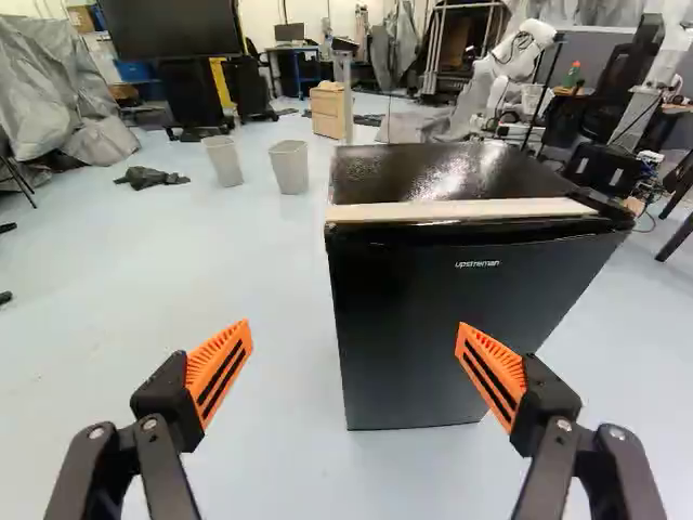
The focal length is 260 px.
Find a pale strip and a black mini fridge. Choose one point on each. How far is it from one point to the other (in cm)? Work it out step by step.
Pale strip: pixel (466, 209), depth: about 41.1 cm
Black mini fridge: pixel (466, 281), depth: about 43.8 cm
Difference in the image plane: about 11.5 cm
Depth difference = 43.8 - 41.1 = 2.7 cm
Total distance = sqrt(difference in the image plane^2 + depth difference^2) = sqrt(11.5^2 + 2.7^2) = 11.8 cm
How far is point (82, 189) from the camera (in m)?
2.52
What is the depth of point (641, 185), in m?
1.34
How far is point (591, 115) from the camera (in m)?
1.96
